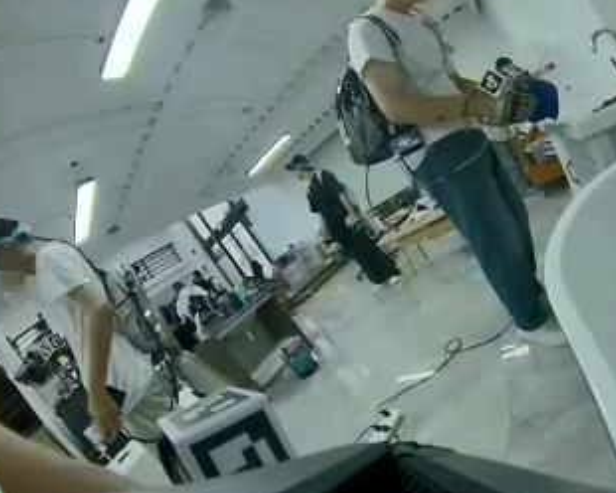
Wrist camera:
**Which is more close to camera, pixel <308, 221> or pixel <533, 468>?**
pixel <533, 468>

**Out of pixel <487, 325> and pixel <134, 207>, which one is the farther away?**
pixel <134, 207>

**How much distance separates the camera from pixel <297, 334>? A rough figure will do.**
10 feet

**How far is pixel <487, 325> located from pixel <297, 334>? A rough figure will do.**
7 feet

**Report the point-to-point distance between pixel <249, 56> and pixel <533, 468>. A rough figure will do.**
13 feet

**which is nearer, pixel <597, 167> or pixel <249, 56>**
pixel <597, 167>

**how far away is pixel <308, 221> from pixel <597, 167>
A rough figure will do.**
14 feet

